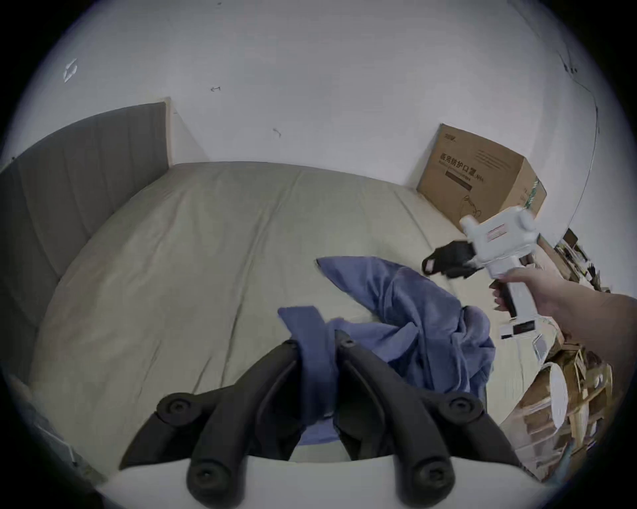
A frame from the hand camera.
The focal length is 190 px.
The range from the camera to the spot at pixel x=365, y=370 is 3 inches.
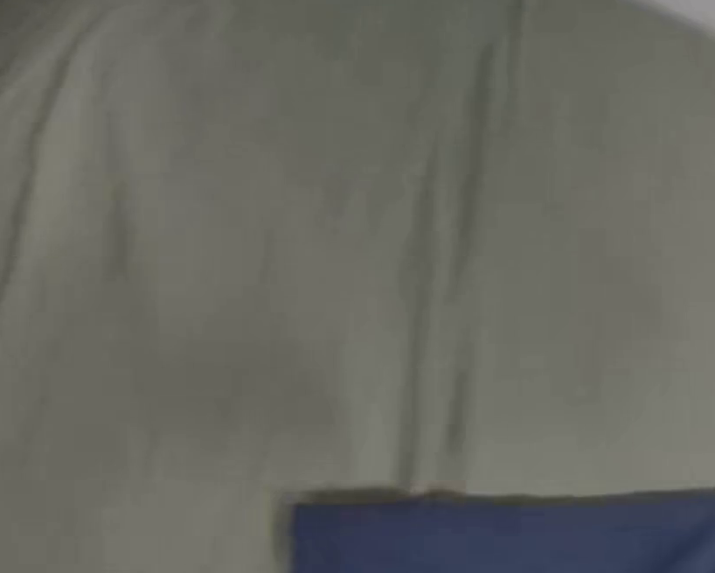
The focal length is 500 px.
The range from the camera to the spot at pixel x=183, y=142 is 12 inches.
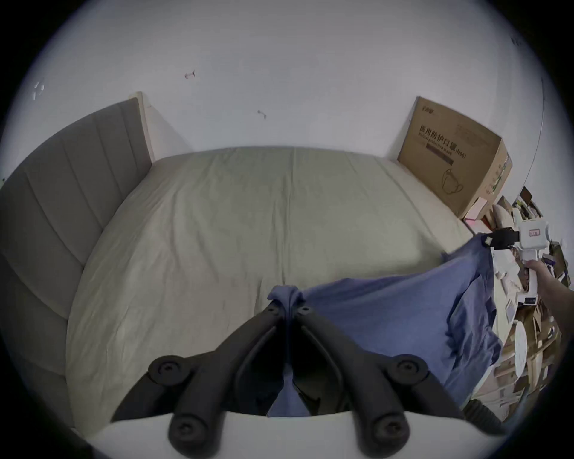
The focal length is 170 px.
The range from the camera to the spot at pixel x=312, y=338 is 3 inches.
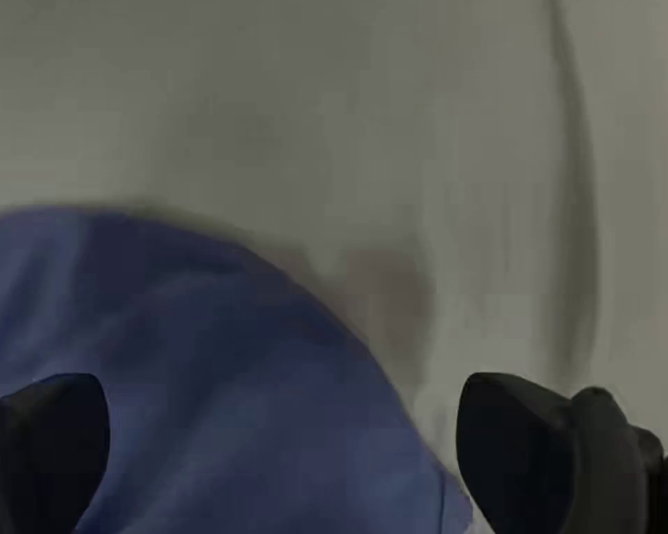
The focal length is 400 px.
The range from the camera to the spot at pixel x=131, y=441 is 6 inches.
